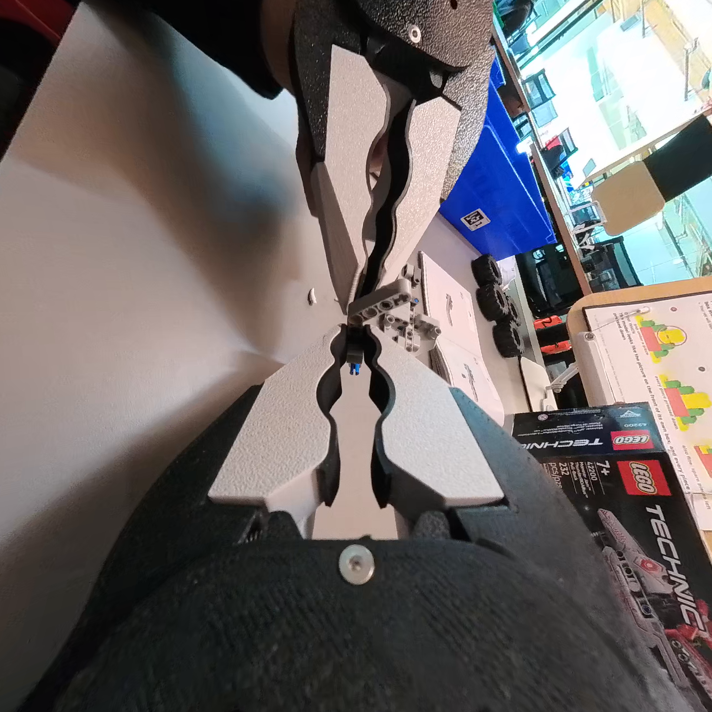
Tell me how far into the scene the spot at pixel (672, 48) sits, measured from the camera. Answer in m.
It's 4.192 meters away.
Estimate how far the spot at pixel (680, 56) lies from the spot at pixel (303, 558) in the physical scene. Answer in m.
Approximately 7.445 meters.
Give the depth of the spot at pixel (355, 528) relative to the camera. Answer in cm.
Around 17.8 centimeters.
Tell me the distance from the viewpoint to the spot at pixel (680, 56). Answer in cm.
417.1 centimeters.
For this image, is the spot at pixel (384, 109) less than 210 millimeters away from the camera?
Yes
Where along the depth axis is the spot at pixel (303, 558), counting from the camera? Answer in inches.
Somewhere near 2.0 inches.
